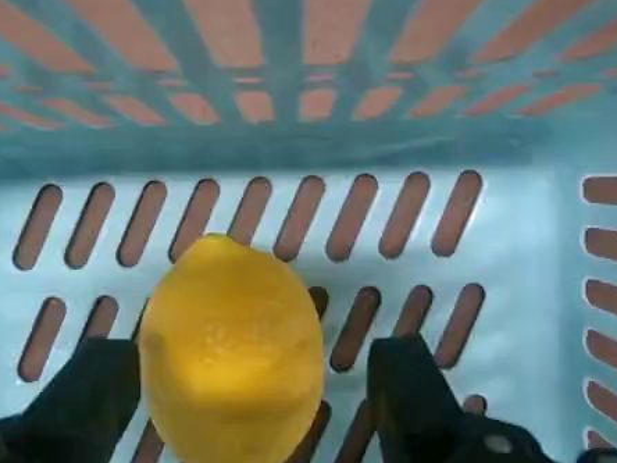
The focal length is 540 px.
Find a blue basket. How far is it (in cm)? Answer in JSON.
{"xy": [446, 95], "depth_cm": 16.1}
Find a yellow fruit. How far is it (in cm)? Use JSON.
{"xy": [229, 331], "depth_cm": 15.6}
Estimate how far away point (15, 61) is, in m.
0.114
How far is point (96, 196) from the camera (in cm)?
22.4
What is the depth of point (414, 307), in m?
0.225
